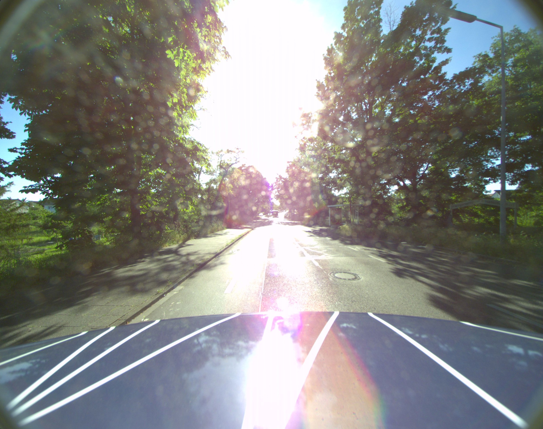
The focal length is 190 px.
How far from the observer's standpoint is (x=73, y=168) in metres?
7.00

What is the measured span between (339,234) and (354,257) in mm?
6867

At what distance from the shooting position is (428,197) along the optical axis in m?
20.7

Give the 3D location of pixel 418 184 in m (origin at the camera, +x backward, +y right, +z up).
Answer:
(-24.52, 18.71, 4.09)

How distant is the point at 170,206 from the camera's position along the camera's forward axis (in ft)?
36.9

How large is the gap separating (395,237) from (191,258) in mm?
10926

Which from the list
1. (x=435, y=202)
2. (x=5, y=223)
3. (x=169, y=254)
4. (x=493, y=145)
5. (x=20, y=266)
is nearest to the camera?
(x=20, y=266)

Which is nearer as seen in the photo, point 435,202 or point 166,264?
point 166,264

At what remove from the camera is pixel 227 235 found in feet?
49.4

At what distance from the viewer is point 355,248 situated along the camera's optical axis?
9.32m

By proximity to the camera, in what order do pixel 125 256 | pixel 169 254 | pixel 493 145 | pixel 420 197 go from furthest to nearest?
pixel 420 197, pixel 493 145, pixel 169 254, pixel 125 256

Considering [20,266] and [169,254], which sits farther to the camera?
[169,254]

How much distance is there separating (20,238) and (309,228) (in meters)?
20.6

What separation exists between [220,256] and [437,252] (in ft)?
29.5

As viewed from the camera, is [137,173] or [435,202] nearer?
[137,173]

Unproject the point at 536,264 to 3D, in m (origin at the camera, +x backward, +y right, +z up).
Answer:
(-5.06, 7.00, -1.26)

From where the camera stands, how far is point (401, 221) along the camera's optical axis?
22374 millimetres

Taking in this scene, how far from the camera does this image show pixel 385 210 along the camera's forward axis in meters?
30.0

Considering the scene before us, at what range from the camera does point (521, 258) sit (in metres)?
5.39

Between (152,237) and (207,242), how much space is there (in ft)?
9.33

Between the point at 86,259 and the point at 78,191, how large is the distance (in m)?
3.59

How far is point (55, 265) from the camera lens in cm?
524

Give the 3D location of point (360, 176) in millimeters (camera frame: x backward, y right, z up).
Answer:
(-16742, 7710, 3495)
